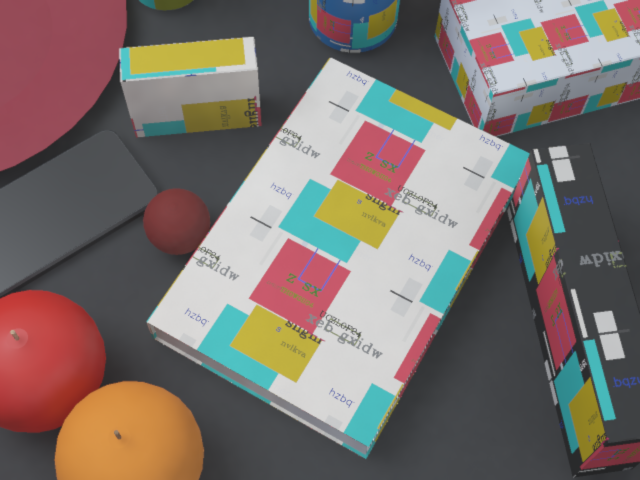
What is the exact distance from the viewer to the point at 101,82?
0.723 metres

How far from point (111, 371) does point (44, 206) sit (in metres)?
0.123

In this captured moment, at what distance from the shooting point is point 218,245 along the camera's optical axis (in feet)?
2.149

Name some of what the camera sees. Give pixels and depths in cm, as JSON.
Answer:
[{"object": "book", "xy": [341, 254], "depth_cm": 65.3}]

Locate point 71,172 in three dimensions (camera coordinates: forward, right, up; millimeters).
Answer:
(700, -167, 45)

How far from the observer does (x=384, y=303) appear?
2.098ft

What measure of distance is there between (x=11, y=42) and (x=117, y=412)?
12.71 inches

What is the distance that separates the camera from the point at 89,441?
555 mm

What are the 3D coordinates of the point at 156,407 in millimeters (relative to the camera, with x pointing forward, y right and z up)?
(568, -89, -91)

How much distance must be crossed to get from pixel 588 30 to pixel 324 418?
31.3cm

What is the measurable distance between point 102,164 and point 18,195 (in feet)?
0.193

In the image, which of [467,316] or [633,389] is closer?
[633,389]

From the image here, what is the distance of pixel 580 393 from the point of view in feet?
1.929

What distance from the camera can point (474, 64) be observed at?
2.271ft

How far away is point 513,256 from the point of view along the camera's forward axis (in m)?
0.687

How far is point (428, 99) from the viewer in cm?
73.9

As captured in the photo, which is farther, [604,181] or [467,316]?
[604,181]

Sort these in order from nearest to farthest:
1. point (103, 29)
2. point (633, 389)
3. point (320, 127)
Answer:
point (633, 389), point (320, 127), point (103, 29)
